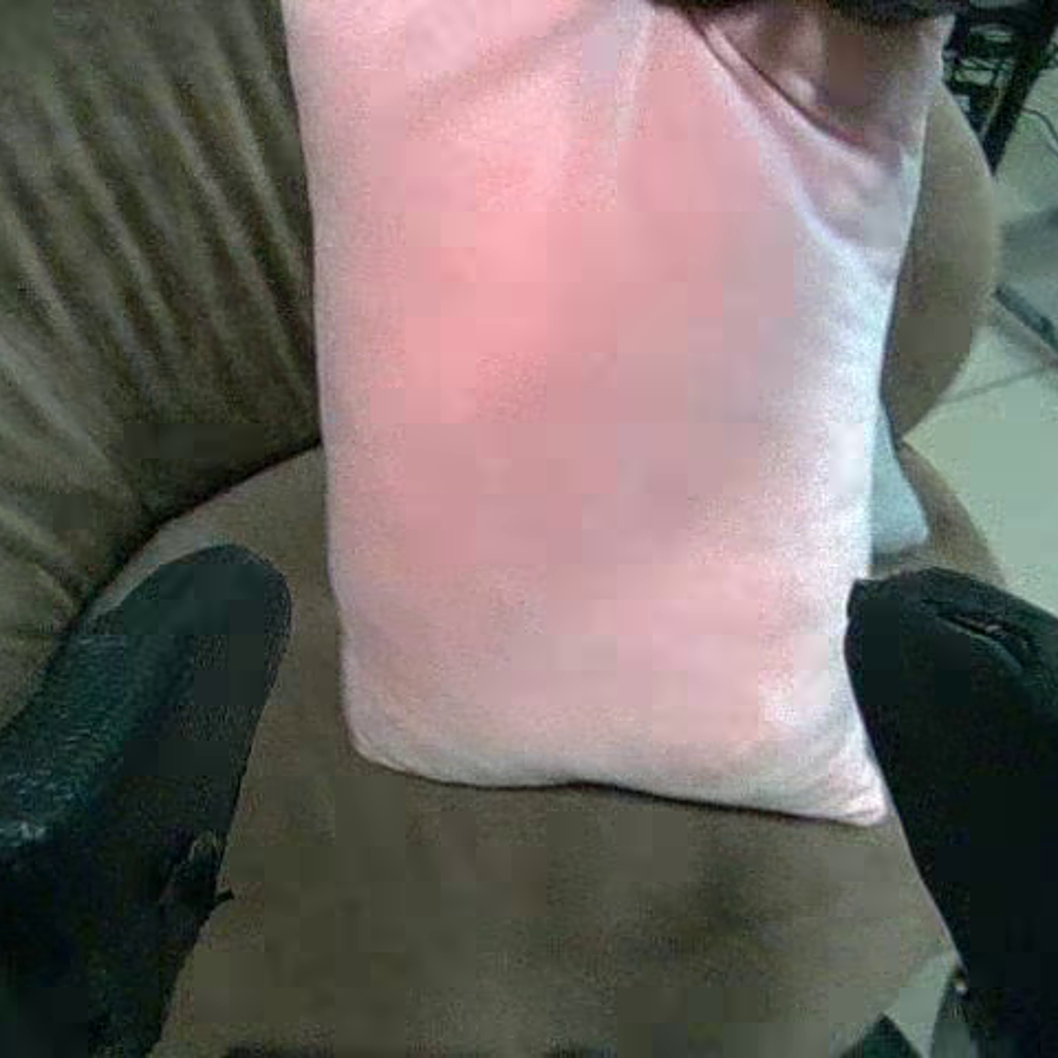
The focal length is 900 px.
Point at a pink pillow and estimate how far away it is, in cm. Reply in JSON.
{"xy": [611, 221], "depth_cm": 33.0}
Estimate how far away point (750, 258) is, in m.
0.328
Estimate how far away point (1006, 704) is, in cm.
7.5
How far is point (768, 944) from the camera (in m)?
0.451
